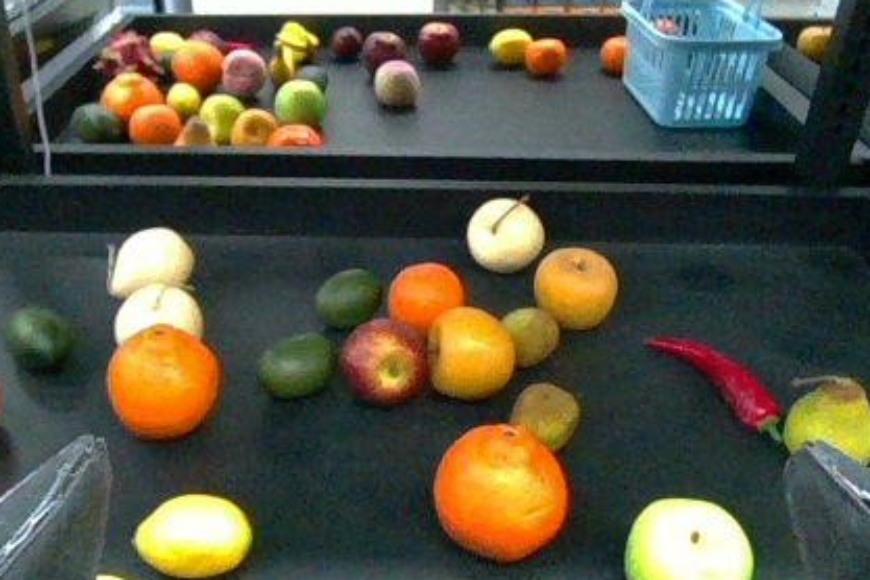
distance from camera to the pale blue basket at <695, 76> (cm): 128.8
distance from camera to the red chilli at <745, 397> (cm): 73.0
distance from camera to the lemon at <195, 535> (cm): 58.5
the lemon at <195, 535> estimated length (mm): 83
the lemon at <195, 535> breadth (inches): 2.2
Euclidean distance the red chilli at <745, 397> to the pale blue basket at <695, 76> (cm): 72.2
